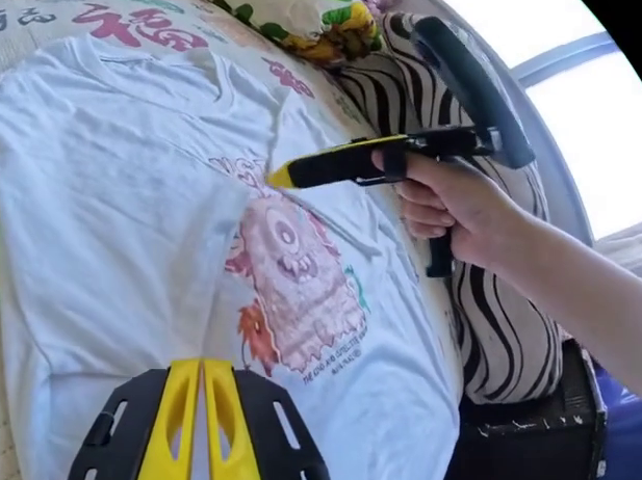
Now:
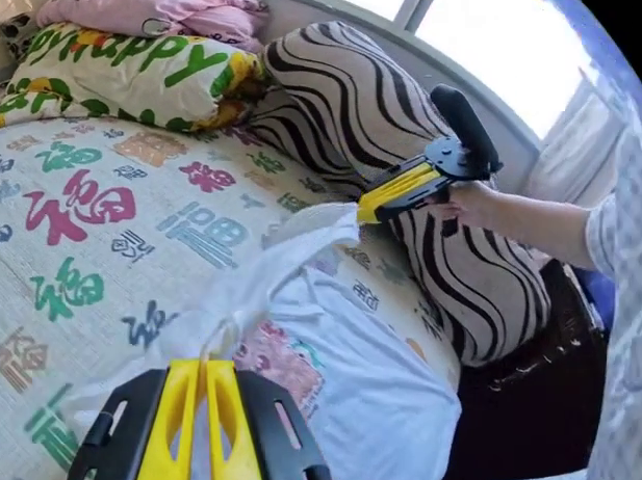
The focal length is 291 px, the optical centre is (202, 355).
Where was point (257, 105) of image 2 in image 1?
[354, 60]
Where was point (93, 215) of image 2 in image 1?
[155, 36]
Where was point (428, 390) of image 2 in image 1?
[443, 397]
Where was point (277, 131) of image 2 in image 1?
[365, 89]
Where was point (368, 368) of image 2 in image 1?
[405, 340]
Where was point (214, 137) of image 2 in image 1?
[302, 63]
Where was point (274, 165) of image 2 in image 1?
[351, 113]
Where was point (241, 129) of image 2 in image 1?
[329, 73]
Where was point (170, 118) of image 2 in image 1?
[267, 22]
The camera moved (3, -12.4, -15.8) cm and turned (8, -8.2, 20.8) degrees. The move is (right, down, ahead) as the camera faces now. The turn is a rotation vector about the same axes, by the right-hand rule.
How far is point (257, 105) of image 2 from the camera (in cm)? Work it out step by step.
Match in image 1: (354, 60)
Lens distortion: too large to triangulate
Depth by eye ~ 83.5 cm
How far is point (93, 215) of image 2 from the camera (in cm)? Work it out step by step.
Match in image 1: (155, 36)
Lens distortion: too large to triangulate
Depth by eye ~ 53.2 cm
